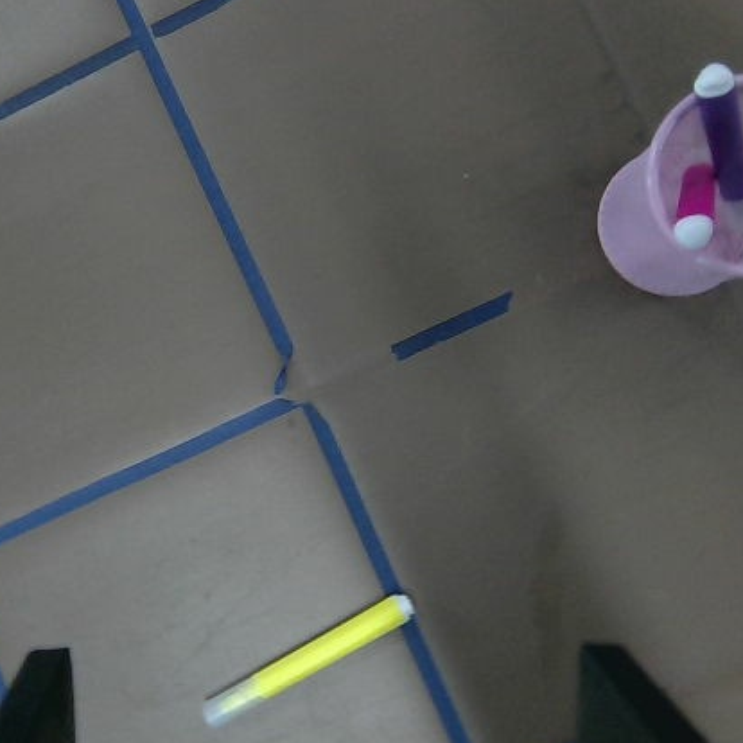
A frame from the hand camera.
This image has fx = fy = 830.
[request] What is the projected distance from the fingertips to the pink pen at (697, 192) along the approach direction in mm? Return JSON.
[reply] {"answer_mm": 229}
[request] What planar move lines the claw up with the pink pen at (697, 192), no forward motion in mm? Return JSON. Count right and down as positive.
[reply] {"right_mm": 185, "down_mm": -110}
